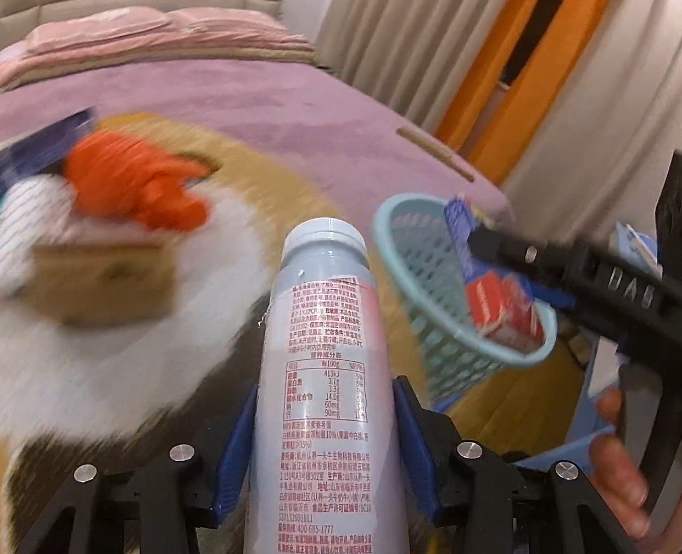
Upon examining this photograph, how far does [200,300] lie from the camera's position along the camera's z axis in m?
0.198

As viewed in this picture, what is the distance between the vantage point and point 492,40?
1.440 meters

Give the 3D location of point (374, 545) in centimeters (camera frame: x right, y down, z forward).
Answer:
(0.9, 6.6, 6.4)

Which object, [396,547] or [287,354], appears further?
[287,354]

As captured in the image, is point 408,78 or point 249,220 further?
point 408,78

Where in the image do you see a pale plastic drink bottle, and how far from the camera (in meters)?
(325,379), 0.094 meters

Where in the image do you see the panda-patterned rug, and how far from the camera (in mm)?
(119,357), 154 mm

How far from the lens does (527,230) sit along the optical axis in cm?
170.9

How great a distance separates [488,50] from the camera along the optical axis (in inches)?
58.41

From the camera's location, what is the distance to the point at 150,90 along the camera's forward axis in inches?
33.80

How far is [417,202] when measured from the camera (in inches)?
17.53

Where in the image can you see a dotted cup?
(26, 214)

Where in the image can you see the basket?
[416, 280]

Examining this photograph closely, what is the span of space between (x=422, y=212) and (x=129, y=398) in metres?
0.421

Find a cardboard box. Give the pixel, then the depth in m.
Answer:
(103, 280), 0.143 m

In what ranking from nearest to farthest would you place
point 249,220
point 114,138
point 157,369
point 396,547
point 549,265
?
point 396,547 < point 549,265 < point 157,369 < point 114,138 < point 249,220

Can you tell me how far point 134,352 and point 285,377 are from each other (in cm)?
11.7

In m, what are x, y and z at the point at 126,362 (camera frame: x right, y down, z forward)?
(-0.118, 0.045, 0.154)

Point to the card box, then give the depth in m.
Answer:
(501, 305), 0.150 m

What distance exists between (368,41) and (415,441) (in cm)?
258.4

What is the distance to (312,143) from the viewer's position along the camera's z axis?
0.863 meters

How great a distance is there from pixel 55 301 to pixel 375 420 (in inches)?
6.55

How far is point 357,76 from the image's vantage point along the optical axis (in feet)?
7.033
